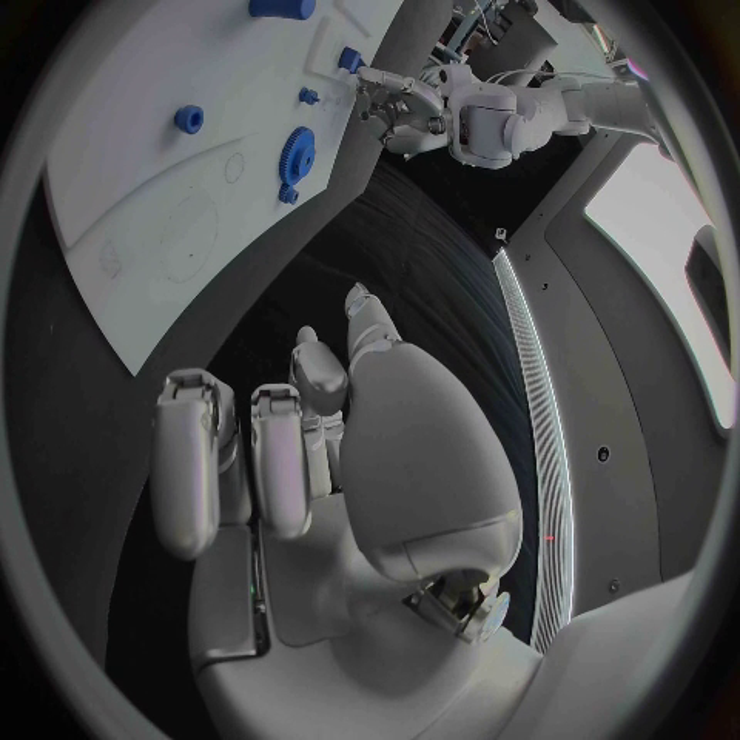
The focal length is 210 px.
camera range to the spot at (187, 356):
20.1 cm
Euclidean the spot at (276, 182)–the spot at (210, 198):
9.0 cm
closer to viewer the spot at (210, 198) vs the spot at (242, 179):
the spot at (210, 198)
